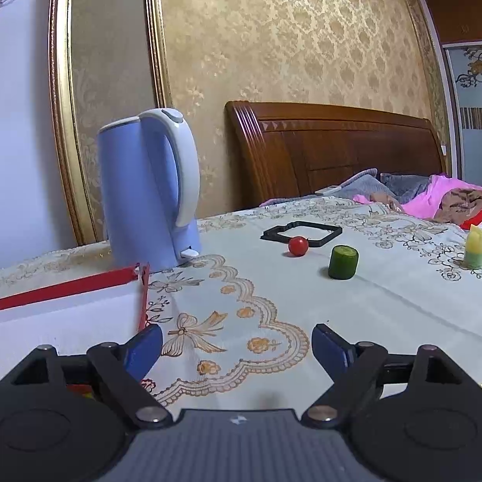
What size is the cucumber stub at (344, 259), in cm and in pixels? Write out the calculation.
Actual size: about 4.1 cm
Endpoints: (340, 280), (347, 245)
Size in pixels = sqrt((347 - 340)^2 + (280 - 245)^2) = 36 px
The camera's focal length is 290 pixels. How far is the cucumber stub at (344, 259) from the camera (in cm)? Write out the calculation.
Distance from the camera = focal length * actual size / size in pixels = 290 * 4.1 / 36 = 33.0 cm
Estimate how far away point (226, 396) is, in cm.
18.2
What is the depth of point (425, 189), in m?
1.18
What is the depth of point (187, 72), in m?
0.92
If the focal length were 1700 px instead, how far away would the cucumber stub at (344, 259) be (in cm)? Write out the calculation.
Distance from the camera = focal length * actual size / size in pixels = 1700 * 4.1 / 36 = 193.6 cm
